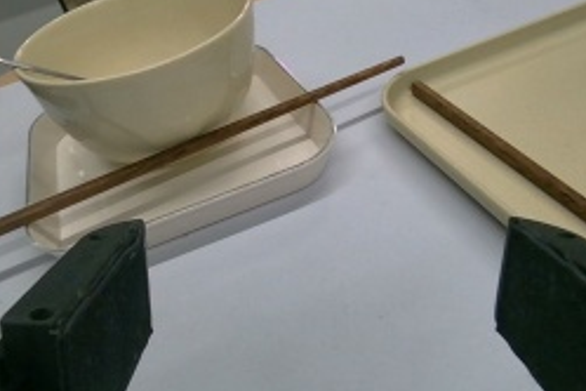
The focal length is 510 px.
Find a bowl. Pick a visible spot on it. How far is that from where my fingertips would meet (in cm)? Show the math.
Where the fingertips would meet: at (318, 250), depth ≈ 11.2 cm
Bowl: at (154, 41), depth ≈ 30.3 cm
Forward = object depth - fingertip depth = 30.3 - 11.2 = 19.1 cm
Right of the fingertips ≈ -8.0 cm
Down from the fingertips ≈ -11.3 cm
Straight-line distance = √(forward² + right² + down²) = √(19.1² + (-8.0)² + (-11.3)²) = 23.6 cm
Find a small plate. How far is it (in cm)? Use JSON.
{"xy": [255, 156], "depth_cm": 26.2}
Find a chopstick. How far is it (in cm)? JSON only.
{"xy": [125, 173], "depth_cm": 23.6}
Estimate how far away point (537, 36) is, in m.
0.287
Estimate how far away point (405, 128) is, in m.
0.238
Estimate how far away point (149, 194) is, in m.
0.255
